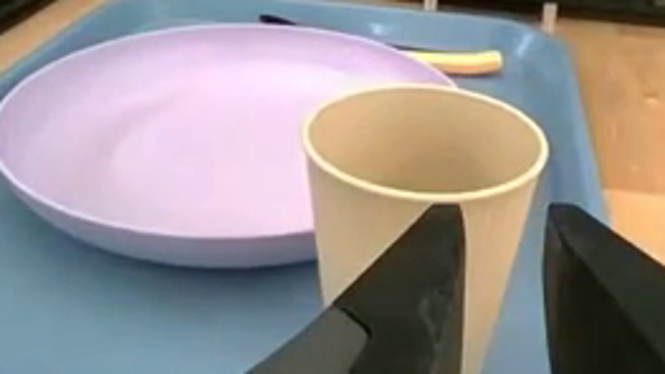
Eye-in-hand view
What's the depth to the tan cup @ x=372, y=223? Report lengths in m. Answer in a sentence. Looking through the camera, the tan cup @ x=372, y=223 is about 0.258 metres away.
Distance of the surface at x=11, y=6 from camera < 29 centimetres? no
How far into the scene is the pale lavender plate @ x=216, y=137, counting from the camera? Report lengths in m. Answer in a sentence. From the viewpoint of this photo, the pale lavender plate @ x=216, y=137 is 0.511 metres away.
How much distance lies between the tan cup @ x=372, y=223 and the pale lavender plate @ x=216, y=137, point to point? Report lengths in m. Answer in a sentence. The segment joining the tan cup @ x=372, y=223 and the pale lavender plate @ x=216, y=137 has a length of 0.270 metres.
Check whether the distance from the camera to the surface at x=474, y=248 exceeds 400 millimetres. no
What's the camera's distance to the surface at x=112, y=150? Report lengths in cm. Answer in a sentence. The depth of the surface at x=112, y=150 is 47.8 centimetres.
